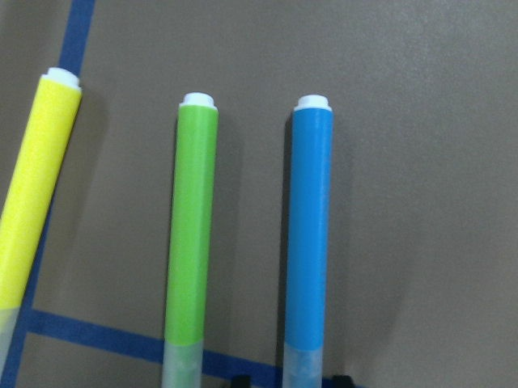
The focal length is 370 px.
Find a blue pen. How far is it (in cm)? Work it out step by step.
Position in the image: (309, 234)
Endpoints: (287, 240), (327, 242)
Apparent span = sqrt((327 - 287)^2 + (242 - 240)^2) = 40 px
Actual span ≈ 1.5 cm
Distance from the camera = focal length * actual span / apparent span = 370 * 1.5 / 40 = 13.9 cm
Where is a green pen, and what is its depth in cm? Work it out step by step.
Position in the image: (192, 227)
Endpoints: (170, 239), (209, 242)
Apparent span = sqrt((209 - 170)^2 + (242 - 239)^2) = 39 px
Actual span ≈ 1.5 cm
Distance from the camera = focal length * actual span / apparent span = 370 * 1.5 / 39 = 14.2 cm
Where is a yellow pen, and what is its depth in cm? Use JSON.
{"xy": [32, 195], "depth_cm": 14.6}
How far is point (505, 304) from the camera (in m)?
0.151
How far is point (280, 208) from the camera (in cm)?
15.5
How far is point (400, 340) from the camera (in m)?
0.152
